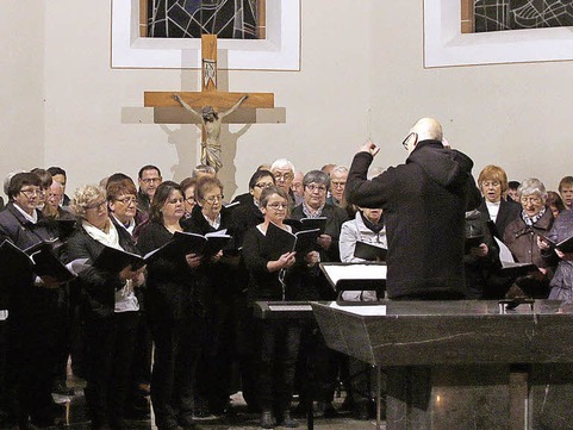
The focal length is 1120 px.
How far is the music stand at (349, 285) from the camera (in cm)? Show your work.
Opposite edges: (321, 271), (386, 271)
Actual span ≈ 38.3 cm
Span in the image = 386 - 321 = 65 px
Distance = focal length * actual span / span in the image = 1120 * 38.3 / 65 = 659.9 cm
